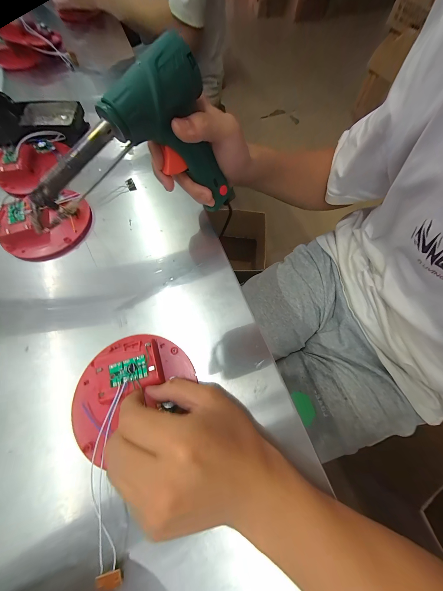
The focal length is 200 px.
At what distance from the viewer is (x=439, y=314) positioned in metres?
0.23

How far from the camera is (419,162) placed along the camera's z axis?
0.20m

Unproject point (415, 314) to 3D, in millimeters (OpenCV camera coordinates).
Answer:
(248, 24, 252)

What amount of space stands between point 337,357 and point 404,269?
17.6 centimetres

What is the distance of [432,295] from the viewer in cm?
23.7

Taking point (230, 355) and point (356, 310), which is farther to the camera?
point (230, 355)

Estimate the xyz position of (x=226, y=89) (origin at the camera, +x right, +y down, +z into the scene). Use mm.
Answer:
(50, -1954, 1869)

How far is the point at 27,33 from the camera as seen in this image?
0.47 meters

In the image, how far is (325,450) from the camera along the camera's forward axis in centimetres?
30.9

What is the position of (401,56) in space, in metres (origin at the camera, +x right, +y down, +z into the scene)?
(1.130, -1.502, 1.238)

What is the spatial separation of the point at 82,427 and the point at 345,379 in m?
0.37

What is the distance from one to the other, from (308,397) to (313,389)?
0.02m

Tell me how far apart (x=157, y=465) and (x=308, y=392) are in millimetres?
293

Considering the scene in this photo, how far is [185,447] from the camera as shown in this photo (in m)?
0.12

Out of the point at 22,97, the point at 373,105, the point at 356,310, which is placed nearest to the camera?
the point at 356,310

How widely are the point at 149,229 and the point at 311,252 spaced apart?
1.111 feet

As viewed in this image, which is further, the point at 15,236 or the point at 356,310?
the point at 356,310

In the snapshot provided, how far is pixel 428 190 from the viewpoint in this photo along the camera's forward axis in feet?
0.65

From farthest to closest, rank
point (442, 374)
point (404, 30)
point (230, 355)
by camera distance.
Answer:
1. point (404, 30)
2. point (230, 355)
3. point (442, 374)

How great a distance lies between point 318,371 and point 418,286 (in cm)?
19.4

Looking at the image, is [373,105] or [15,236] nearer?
[15,236]

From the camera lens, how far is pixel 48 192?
5.83 inches

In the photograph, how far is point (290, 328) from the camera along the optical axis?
0.34 m
